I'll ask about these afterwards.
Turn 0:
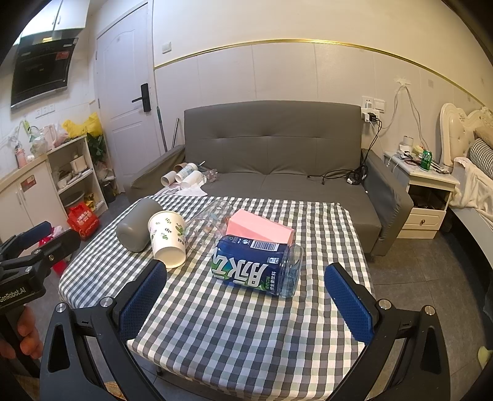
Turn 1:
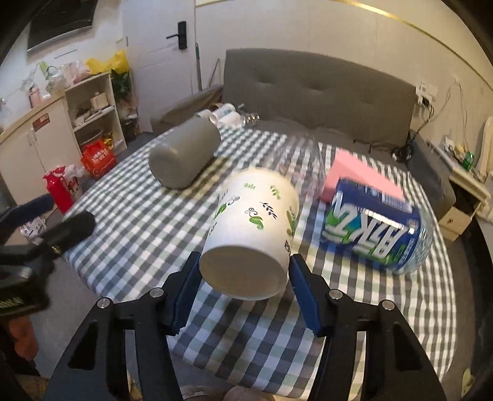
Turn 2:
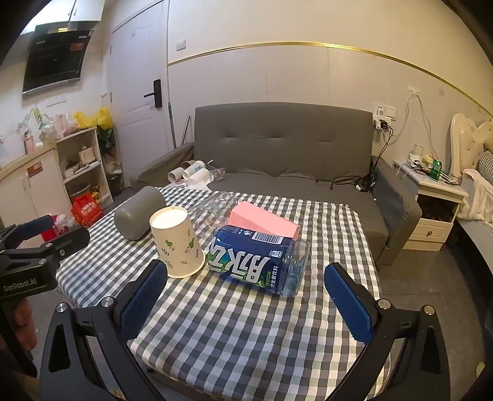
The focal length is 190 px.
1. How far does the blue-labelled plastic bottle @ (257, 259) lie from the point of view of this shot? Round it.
Depth: 19 centimetres.
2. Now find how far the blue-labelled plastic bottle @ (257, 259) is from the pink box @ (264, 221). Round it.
roughly 8 centimetres
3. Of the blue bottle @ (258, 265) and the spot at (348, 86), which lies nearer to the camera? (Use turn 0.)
That would be the blue bottle @ (258, 265).
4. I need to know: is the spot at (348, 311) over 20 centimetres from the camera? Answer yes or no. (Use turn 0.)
no
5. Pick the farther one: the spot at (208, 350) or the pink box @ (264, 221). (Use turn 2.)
The pink box @ (264, 221) lies farther out.
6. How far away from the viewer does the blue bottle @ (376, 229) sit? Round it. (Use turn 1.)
Approximately 13 centimetres.
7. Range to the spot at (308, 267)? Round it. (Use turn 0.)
It's about 27 centimetres away.
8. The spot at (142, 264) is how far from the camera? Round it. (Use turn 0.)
Looks like 30 centimetres.
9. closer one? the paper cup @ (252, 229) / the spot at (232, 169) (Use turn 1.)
The paper cup @ (252, 229) is the nearer one.
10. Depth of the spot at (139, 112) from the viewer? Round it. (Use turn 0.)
I'd say 132 centimetres.
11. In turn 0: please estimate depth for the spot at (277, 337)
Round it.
18 centimetres or so.
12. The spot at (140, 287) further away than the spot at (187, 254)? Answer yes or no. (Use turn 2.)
no
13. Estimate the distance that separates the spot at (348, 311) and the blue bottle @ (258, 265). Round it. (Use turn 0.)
I'd say 15 centimetres.
